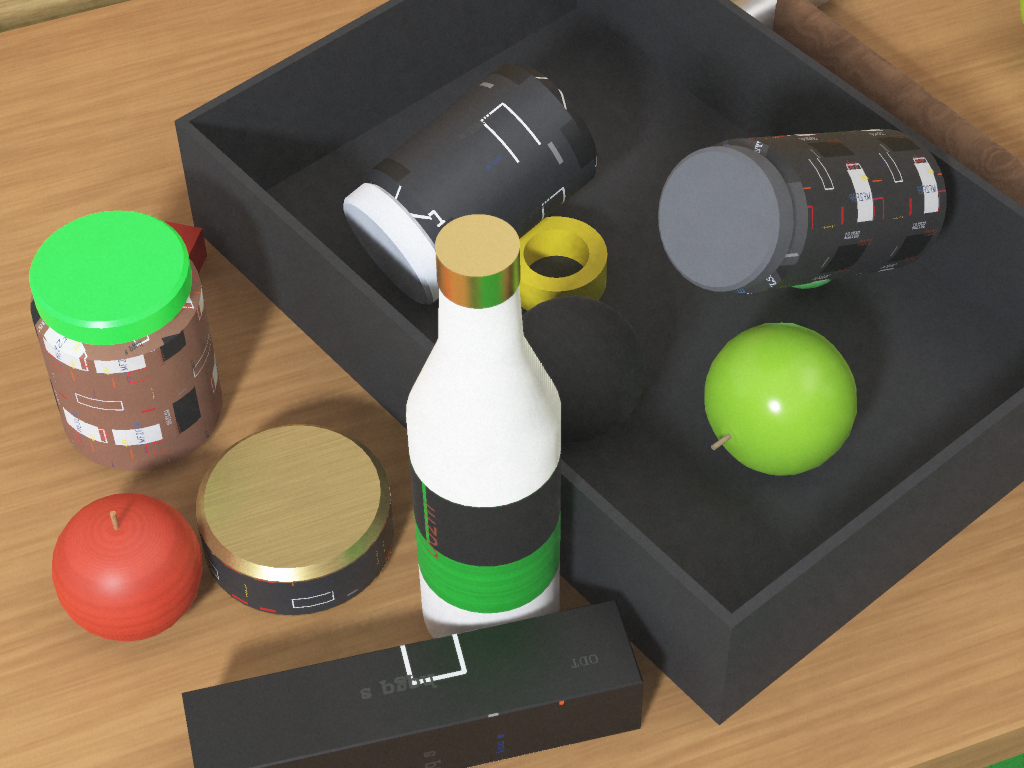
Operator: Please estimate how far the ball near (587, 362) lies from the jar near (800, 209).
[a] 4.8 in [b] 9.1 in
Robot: [a] 4.8 in
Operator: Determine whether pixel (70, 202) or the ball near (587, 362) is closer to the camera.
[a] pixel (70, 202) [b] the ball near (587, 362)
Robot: [b] the ball near (587, 362)
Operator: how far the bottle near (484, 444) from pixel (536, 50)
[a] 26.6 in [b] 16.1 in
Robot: [b] 16.1 in
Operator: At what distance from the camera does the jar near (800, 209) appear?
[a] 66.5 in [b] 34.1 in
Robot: [b] 34.1 in
